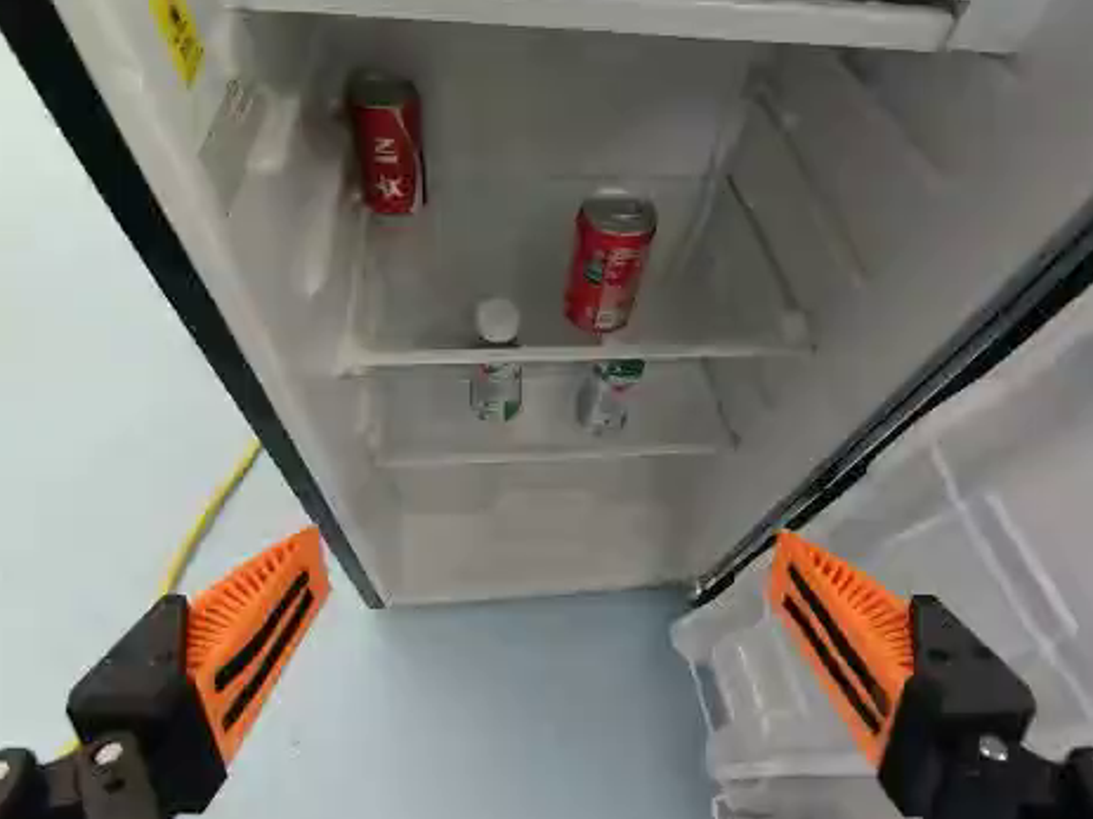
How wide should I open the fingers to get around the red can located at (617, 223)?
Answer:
Looks like 2 inches.
